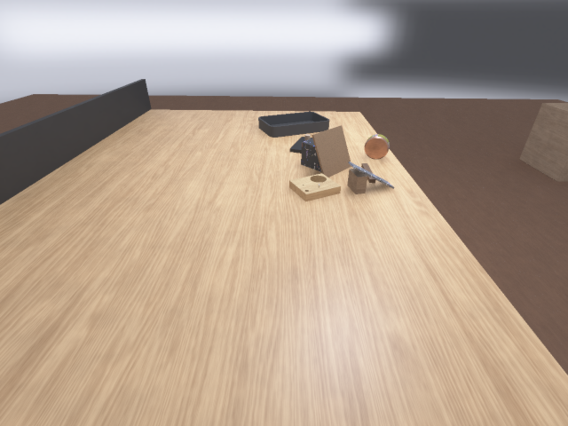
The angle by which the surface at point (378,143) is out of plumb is 1°.
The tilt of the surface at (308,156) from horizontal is 90°.
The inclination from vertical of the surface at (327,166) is 24°.
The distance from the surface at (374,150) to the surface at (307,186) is 37.5 centimetres.
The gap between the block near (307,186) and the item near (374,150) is 25.9 centimetres.
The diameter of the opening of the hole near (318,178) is 5.0 centimetres.
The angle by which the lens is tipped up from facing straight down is 59°.
